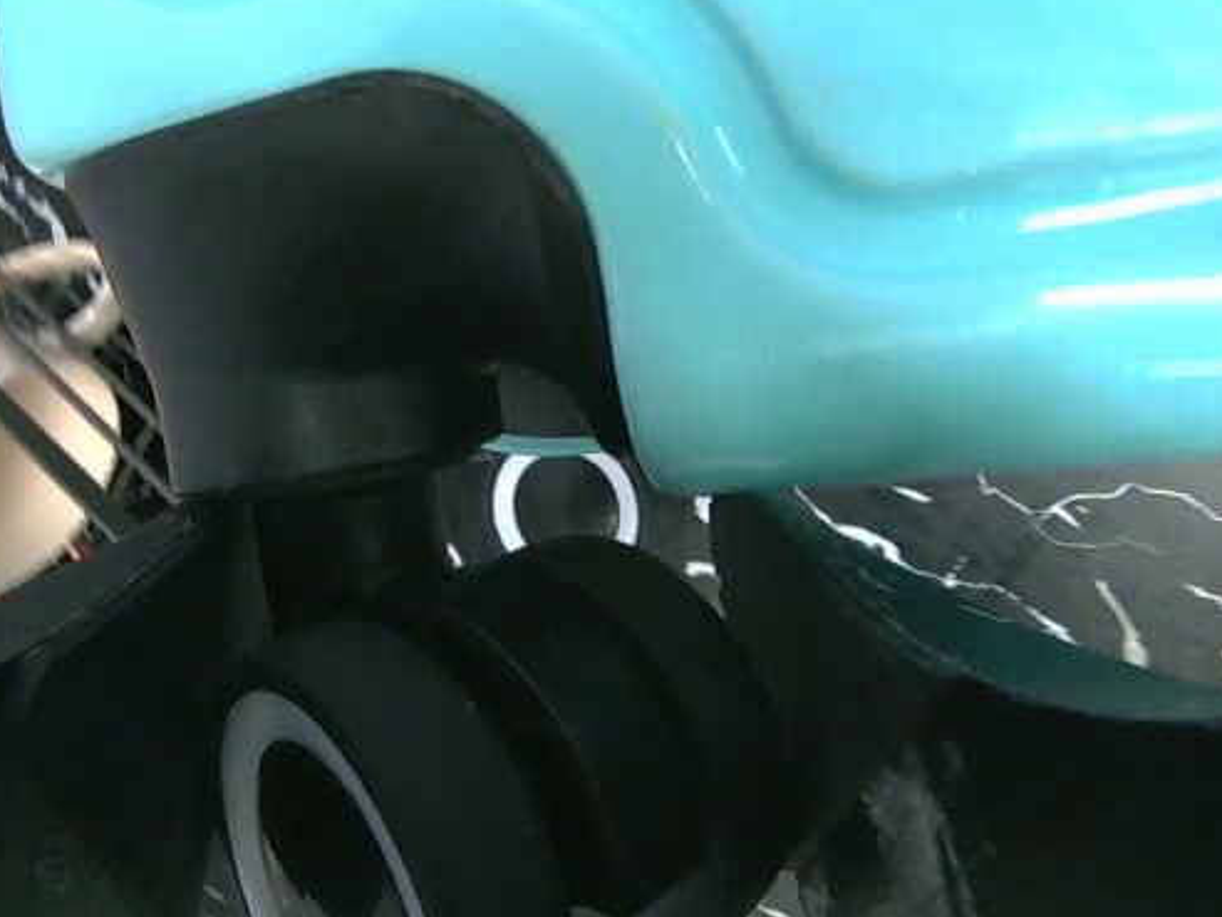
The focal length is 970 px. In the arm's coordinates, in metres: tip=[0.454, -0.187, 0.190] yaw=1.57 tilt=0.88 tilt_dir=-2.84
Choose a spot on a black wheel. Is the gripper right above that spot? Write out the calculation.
Black wheel: pixel (387, 836)
Spot straight below the gripper: (491, 498)
Gap right in the image ≈ 0.014 m (as if seen from straight overhead; perspective puts the point's pixel left of the landing spot)
Gap up in the image ≈ -0.019 m
Image right, in the arm's axes = (cos(yaw), sin(yaw)) = (cos(1.57), sin(1.57)) = (0.001, 1.000)
Image up, in the arm's axes = (-sin(yaw), cos(yaw)) = (-1.000, 0.001)
Move = gap right · image right + gap up · image up = 0.014 · (0.001, 1.000) + (-0.019) · (-1.000, 0.001) = (0.019, 0.014) m
Goal = tip + move = (0.454, -0.187) + (0.019, 0.014) = (0.473, -0.173) m
Length of the move = √(0.019² + 0.014²) = 0.024 m
Lined up (within 0.02 m)? 0.024 ≥ 0.02, so no
